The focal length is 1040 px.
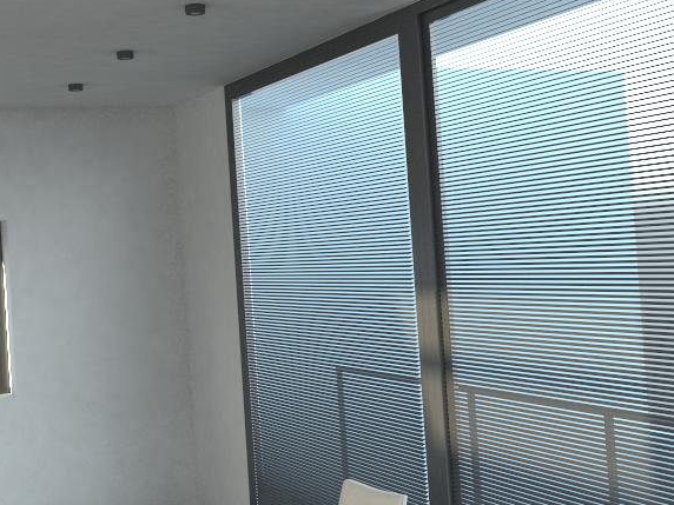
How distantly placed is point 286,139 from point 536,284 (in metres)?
2.07

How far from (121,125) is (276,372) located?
82.5 inches

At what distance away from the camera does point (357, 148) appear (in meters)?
4.84

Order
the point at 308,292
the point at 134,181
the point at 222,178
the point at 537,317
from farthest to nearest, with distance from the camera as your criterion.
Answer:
the point at 134,181 → the point at 222,178 → the point at 308,292 → the point at 537,317

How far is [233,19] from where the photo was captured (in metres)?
4.38

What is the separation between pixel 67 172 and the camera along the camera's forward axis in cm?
656

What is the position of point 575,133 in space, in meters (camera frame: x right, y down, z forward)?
(0.80, -0.40, 3.60)

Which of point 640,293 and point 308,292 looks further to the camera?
point 308,292

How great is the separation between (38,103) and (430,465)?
3.38 m

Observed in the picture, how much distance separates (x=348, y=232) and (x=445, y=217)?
748mm

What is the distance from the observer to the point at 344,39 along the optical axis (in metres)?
4.86

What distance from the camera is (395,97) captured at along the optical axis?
4.54 m

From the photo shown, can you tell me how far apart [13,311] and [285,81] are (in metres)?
2.35

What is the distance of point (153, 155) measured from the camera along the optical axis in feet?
22.5

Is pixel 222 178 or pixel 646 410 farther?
pixel 222 178

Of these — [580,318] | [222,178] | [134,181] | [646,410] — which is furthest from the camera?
[134,181]

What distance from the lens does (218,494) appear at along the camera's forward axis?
259 inches

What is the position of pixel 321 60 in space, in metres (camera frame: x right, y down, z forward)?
(-0.08, -0.93, 5.07)

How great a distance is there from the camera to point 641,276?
339cm

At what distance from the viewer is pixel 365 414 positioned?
4886mm

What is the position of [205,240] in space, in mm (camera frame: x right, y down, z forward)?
(-825, -74, 6518)

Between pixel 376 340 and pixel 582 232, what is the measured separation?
1406mm
